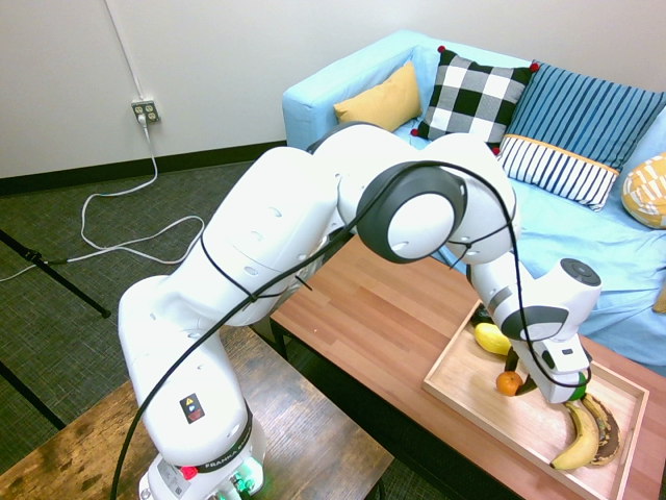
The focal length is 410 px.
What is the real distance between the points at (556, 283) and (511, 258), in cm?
9.2
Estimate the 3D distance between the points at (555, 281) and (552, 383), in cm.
21.0
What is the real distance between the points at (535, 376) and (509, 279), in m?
0.234
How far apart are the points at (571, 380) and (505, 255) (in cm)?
34.7
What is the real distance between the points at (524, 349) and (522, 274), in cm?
20.4
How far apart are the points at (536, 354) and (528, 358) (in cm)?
2.8
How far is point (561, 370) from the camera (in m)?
0.700
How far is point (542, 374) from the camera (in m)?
0.765
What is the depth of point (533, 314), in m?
0.643
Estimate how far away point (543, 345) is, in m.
0.727
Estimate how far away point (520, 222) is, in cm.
51.5
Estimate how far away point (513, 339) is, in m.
0.678
